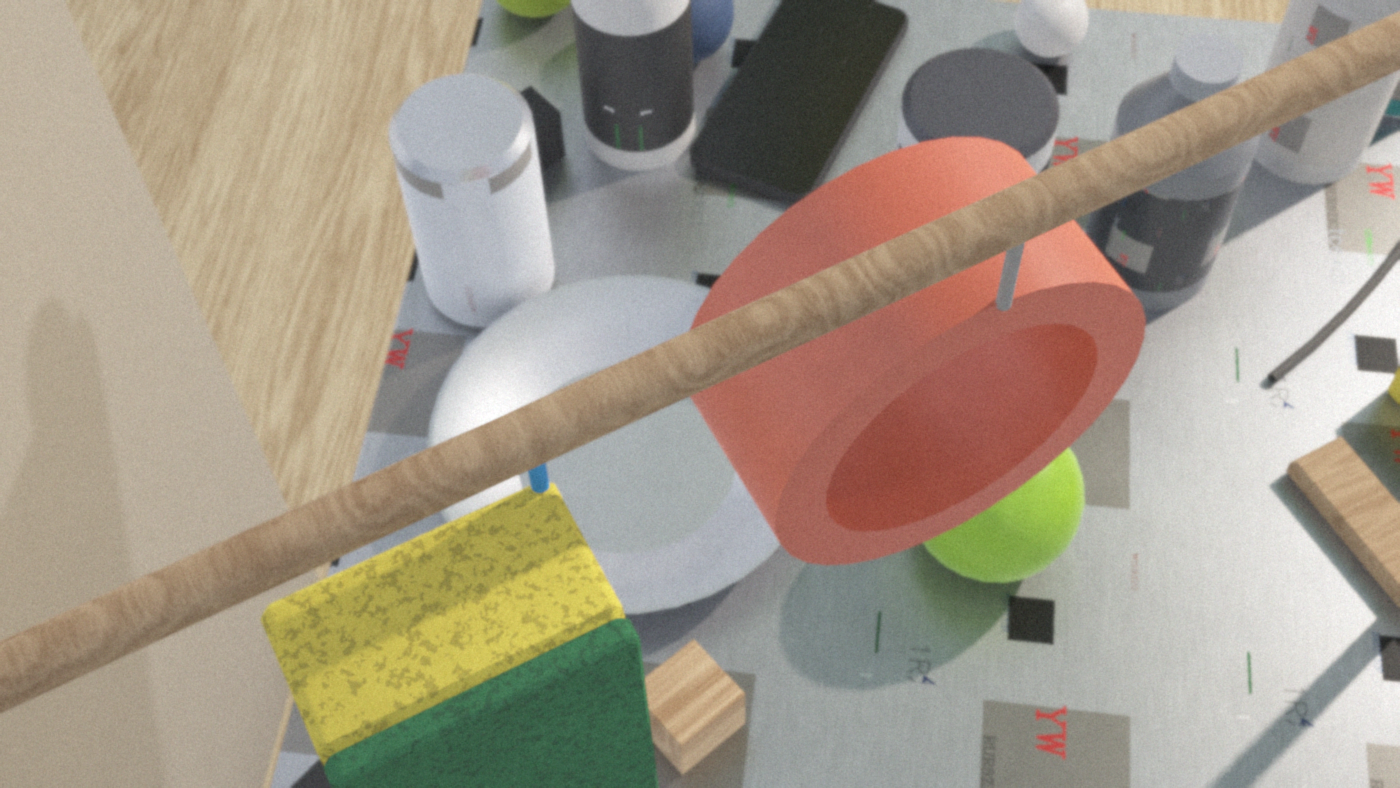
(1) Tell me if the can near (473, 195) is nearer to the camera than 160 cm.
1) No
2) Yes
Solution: 2
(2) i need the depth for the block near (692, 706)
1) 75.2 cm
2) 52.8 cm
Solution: 1
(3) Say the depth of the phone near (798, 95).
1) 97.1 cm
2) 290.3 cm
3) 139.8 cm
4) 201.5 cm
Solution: 1
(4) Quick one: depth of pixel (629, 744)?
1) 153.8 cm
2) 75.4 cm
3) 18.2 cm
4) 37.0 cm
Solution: 4
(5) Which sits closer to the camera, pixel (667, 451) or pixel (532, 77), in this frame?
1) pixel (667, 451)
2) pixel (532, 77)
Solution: 1
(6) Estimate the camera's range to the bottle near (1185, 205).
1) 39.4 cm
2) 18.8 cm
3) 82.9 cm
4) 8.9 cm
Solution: 3
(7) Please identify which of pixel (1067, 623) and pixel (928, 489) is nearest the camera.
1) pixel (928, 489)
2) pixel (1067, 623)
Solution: 1
